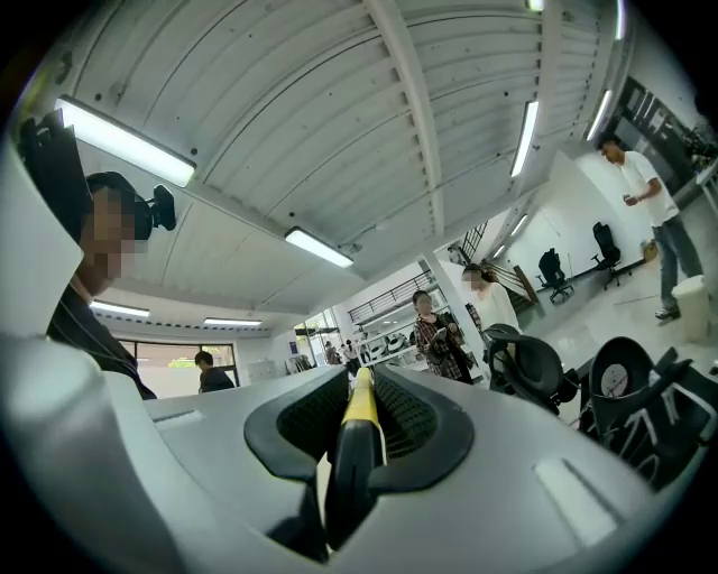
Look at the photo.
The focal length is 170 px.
Question: Determine whether point (x=307, y=313) is positioned farther from the camera than point (x=417, y=223). (yes/no)
Answer: Yes.

Question: Determine whether point (x=459, y=147) is positioned farther from the camera than point (x=390, y=232). (yes/no)
Answer: No.

Question: Determine whether point (x=209, y=295) is positioned farther from the camera than point (x=329, y=305). (yes/no)
Answer: No.

Question: How much distance separates the camera from point (x=300, y=261)? Reply in plain English.
Answer: Maybe 2.65 m.

